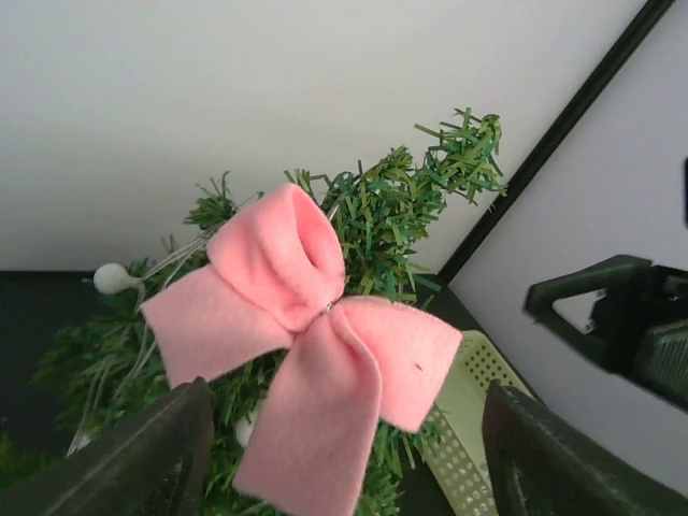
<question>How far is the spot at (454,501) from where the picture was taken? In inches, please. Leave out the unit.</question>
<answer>21.4</answer>
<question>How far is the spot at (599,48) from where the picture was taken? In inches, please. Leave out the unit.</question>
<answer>30.2</answer>
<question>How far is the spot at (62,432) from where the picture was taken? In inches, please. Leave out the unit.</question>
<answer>16.2</answer>
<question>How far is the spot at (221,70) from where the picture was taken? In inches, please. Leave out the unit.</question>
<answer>19.2</answer>
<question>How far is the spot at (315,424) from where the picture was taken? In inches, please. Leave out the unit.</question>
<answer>5.4</answer>
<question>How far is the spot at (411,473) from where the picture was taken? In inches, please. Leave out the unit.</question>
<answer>22.0</answer>
